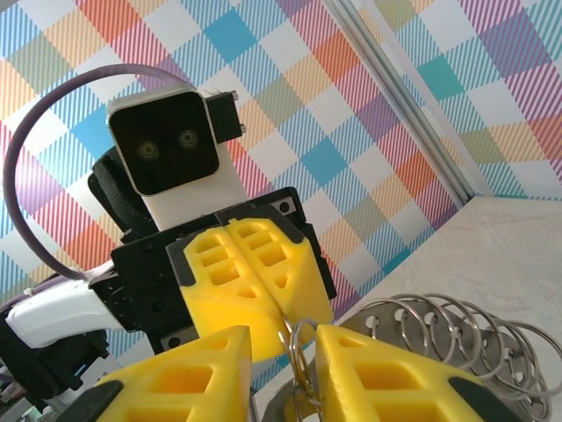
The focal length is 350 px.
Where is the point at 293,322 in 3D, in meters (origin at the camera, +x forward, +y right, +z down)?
(0.104, 0.005, 0.033)

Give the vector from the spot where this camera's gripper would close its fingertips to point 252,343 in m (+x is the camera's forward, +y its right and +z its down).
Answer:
(0.014, -0.009, 0.006)

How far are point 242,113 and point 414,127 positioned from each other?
421 mm

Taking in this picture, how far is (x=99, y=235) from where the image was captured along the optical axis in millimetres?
738

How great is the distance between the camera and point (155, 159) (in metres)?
0.158

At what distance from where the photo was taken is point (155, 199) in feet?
0.564

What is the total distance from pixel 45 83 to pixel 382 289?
32.85 inches

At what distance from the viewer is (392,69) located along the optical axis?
80.4 cm

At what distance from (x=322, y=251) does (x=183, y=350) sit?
0.778m

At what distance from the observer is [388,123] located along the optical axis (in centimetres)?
84.5

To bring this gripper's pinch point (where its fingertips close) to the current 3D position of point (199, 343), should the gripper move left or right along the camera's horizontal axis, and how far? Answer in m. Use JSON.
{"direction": "left", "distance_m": 0.019}

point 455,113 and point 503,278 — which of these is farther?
point 455,113

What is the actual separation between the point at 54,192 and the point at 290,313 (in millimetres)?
773

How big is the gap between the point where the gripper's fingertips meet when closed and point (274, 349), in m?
0.013

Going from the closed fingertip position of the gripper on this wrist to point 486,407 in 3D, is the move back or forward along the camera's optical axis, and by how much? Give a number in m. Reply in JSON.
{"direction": "back", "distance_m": 0.038}

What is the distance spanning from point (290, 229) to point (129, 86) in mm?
717

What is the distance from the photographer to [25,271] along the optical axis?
2.351 feet

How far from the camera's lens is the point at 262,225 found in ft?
0.487

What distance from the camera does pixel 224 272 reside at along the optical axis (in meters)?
0.125

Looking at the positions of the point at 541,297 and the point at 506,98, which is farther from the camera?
the point at 506,98

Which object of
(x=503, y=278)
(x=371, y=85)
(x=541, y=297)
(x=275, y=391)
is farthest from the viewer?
(x=371, y=85)

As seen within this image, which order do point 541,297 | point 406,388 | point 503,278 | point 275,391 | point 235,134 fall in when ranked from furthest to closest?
1. point 275,391
2. point 503,278
3. point 541,297
4. point 235,134
5. point 406,388

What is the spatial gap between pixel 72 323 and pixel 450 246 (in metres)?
0.703

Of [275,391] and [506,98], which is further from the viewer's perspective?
[275,391]

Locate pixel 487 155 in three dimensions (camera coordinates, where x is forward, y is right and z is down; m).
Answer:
(0.744, 0.458, -0.124)

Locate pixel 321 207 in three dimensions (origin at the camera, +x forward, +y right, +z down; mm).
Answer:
(828, 108, -12)

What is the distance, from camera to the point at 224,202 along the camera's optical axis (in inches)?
7.18
